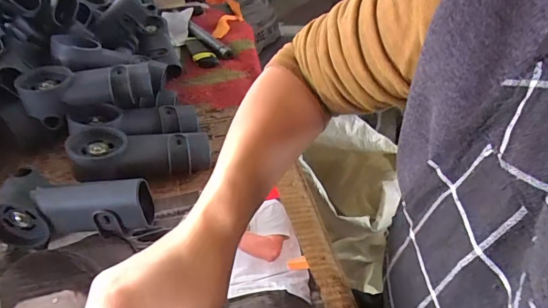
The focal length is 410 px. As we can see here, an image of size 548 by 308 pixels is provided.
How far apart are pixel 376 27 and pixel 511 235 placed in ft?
0.510

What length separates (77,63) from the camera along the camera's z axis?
54.4 centimetres

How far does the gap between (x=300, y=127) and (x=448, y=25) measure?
15.2 centimetres

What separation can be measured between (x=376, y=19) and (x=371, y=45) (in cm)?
1.7

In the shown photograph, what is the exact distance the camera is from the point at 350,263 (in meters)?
1.074

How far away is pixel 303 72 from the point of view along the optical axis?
345mm

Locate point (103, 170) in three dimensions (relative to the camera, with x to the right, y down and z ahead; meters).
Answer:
(-0.193, 0.019, 0.449)

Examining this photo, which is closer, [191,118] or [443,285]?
[443,285]

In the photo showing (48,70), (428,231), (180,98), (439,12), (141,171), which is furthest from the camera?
(180,98)

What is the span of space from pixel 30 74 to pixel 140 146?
0.191m

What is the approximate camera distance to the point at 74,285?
14.76 inches

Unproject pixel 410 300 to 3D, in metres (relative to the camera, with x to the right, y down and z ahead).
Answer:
(0.078, 0.084, 0.236)

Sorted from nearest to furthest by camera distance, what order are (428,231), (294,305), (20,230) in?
(428,231) → (294,305) → (20,230)

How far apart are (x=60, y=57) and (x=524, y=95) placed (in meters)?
0.548

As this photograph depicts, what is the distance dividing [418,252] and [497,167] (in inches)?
2.68

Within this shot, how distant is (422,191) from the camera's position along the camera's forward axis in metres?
0.240

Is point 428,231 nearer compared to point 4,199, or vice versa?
point 428,231

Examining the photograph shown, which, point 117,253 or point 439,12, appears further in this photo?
point 117,253

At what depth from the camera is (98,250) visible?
409 millimetres

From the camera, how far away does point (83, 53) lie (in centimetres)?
55.4

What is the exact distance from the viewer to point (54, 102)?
49.2cm

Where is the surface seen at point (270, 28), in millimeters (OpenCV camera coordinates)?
(-27, -855, 2755)

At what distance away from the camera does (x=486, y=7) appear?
0.193 meters
